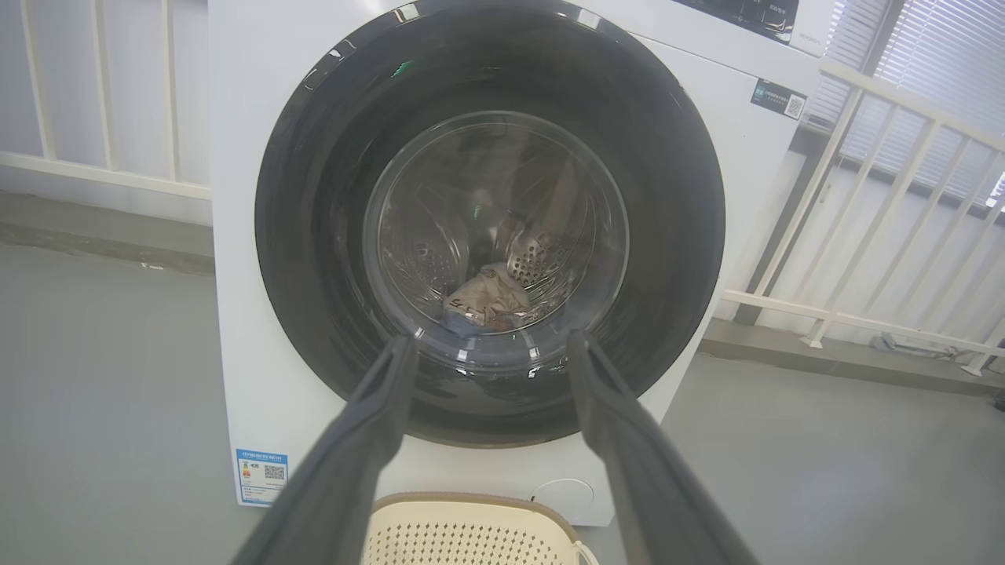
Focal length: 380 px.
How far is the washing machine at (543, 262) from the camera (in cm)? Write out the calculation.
True size ≈ 59.7 cm
Endpoints: (216, 262), (734, 262)
Size in pixels = 734 - 216 = 518 px
Depth = focal length · true size / size in pixels = 380 · 59.7 / 518 = 43.8 cm
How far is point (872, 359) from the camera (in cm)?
162.5
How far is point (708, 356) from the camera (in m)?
1.478
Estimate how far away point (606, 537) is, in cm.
65.5
